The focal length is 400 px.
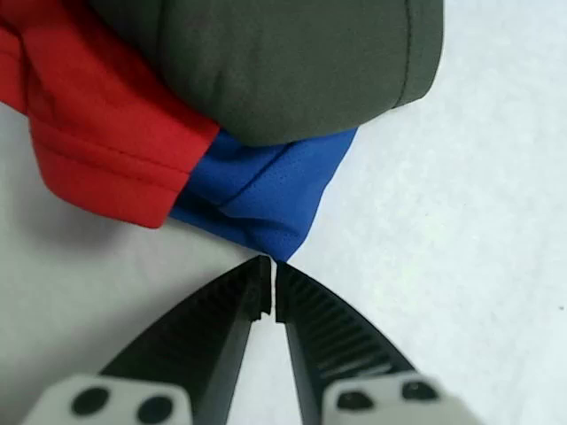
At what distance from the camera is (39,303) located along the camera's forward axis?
0.126 m

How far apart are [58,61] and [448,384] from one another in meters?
0.153

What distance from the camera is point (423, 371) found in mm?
141

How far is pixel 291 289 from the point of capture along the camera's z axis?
0.114 m

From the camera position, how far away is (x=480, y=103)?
15.2cm

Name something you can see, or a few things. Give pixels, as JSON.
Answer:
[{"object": "blue mesh shirt", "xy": [266, 190]}]

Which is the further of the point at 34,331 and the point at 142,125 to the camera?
the point at 34,331

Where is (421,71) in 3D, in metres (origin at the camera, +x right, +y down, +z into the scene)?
(0.041, -0.045, 0.127)

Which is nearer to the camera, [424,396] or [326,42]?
[424,396]

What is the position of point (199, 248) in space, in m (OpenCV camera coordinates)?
(-0.031, 0.012, 0.134)

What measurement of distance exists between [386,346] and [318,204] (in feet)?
0.177

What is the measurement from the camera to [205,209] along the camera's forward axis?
0.127 meters

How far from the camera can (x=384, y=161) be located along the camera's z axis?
0.477 ft

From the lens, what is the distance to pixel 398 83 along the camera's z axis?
12.1 centimetres

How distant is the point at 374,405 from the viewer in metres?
0.071

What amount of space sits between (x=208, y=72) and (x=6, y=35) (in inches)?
2.01

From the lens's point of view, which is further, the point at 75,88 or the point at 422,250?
the point at 422,250

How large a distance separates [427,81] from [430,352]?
0.310ft
